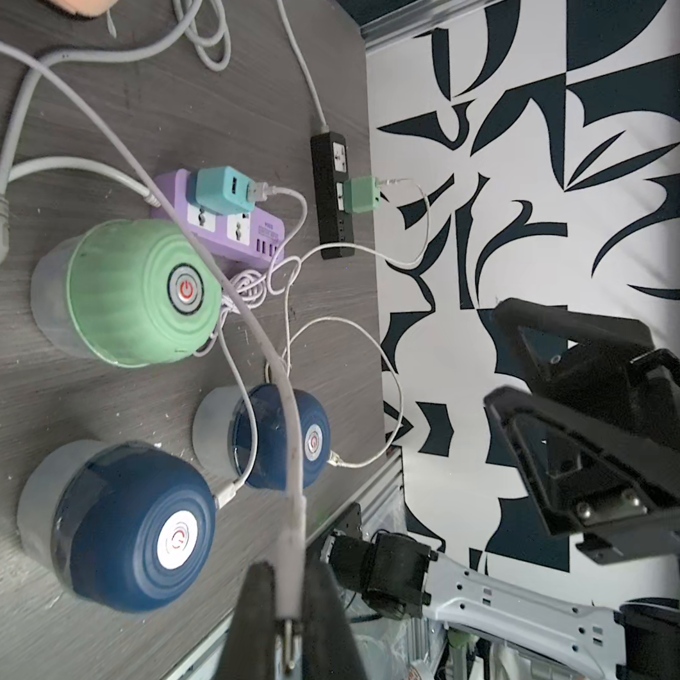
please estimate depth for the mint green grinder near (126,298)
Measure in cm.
~23 cm
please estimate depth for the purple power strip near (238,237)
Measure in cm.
~42 cm
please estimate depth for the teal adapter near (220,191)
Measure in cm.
~34 cm
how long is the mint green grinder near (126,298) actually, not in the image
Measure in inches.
~5 in
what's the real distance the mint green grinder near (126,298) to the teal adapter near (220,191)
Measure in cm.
~15 cm
